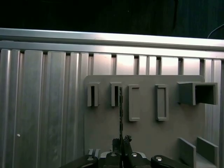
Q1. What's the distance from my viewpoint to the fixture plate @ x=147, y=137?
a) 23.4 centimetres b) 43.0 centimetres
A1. a

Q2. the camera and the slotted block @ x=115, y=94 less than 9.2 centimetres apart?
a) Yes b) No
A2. b

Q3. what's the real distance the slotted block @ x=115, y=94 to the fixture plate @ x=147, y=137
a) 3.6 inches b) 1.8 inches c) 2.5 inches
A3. a

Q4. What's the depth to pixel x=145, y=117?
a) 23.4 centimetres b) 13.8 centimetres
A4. a

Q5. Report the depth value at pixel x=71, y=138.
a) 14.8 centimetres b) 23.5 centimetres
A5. b

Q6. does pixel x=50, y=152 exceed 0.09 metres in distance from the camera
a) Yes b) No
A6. a

